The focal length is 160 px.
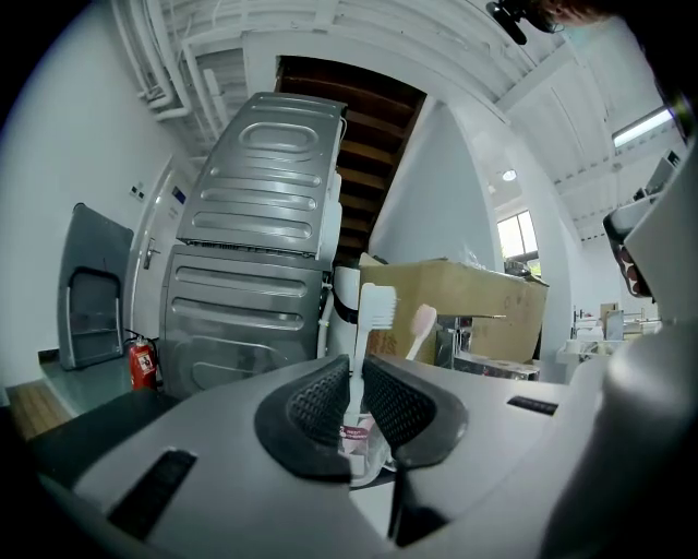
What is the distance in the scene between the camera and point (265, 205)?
456mm

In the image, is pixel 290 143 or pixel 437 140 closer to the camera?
pixel 290 143

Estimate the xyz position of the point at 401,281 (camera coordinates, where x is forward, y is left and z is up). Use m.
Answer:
(0.408, -0.129, -0.011)

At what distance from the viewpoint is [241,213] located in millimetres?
433

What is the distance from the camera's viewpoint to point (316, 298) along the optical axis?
0.467 meters

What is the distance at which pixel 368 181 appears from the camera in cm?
156.8

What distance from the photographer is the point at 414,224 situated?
1.370 meters

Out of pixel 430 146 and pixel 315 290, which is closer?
pixel 315 290

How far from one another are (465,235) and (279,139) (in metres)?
1.045

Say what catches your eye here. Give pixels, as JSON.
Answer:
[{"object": "white toothbrush", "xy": [376, 306]}, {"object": "pink toothbrush", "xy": [422, 326]}]

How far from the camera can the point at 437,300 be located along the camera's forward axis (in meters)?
0.309

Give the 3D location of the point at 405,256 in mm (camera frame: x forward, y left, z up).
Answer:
(1483, -501, 195)

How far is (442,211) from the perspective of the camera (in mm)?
1043

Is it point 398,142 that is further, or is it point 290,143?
point 398,142

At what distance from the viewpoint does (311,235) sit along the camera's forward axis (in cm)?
49.0

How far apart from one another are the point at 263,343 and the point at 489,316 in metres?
0.569

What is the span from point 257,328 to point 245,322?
3.8 cm

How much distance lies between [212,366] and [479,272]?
72.6cm
